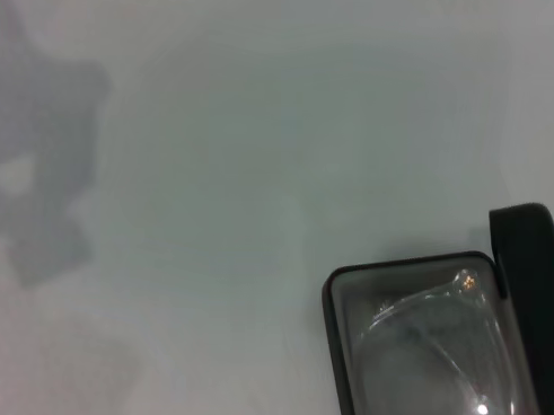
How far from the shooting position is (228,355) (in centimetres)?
24.2

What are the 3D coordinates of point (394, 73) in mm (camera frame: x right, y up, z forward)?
(50, 57, 292)

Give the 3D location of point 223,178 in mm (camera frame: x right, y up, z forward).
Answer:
(-20, 11, 264)

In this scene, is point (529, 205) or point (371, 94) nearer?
point (529, 205)

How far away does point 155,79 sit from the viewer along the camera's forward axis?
276 millimetres

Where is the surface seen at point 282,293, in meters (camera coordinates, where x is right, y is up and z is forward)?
(0.002, -0.032, 0.252)

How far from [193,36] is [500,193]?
14.2cm

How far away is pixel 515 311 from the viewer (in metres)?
0.189

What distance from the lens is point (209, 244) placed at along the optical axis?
255 mm

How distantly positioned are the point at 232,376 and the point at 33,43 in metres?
0.151

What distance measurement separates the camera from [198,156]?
0.266 metres

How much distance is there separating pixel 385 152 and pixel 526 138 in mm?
63

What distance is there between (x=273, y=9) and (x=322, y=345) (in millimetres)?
145

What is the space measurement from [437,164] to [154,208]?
0.116m

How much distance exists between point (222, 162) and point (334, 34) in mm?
79

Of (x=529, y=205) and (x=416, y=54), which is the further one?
(x=416, y=54)

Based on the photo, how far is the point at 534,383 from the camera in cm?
18.2

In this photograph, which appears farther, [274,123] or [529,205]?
[274,123]

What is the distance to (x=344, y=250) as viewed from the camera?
0.856ft

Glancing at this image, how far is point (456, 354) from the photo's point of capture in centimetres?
23.3

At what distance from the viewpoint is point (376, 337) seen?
0.233m
